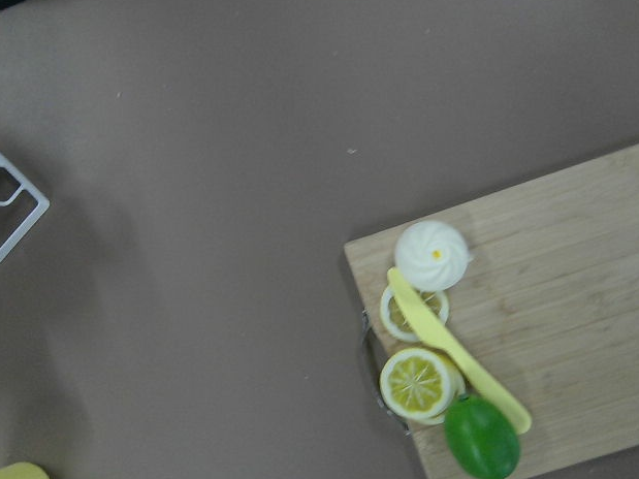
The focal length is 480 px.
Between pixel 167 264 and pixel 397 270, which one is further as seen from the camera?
pixel 167 264

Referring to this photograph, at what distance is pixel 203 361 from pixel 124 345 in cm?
8.0

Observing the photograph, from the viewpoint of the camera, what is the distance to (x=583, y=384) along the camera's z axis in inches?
15.76

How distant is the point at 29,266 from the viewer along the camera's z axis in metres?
0.47

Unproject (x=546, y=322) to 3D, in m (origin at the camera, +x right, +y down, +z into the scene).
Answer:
(0.192, 0.070, 0.405)

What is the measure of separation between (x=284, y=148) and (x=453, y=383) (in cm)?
25.6

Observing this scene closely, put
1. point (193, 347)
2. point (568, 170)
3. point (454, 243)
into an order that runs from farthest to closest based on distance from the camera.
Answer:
point (193, 347) → point (568, 170) → point (454, 243)

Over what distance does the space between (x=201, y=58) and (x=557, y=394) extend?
1.449 ft

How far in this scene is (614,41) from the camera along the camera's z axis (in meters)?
0.42

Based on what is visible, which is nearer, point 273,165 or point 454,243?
point 454,243

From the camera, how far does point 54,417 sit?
1.516 feet

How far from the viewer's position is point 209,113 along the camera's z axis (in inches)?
18.10

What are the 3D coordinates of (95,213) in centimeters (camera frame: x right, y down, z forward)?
(-21.7, -2.6, 46.7)

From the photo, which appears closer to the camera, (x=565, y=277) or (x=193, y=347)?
(x=565, y=277)

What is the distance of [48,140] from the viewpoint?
18.73 inches

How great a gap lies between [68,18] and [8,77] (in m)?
0.09

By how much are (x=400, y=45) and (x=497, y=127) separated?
11.6cm

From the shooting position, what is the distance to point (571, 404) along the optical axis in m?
0.40

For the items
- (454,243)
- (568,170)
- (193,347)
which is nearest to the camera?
(454,243)

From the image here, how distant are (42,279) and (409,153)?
0.37m

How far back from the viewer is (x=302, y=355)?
0.44 meters

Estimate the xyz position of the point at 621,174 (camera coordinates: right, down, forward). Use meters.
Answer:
(0.255, -0.055, 0.404)

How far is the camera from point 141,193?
46.3 centimetres
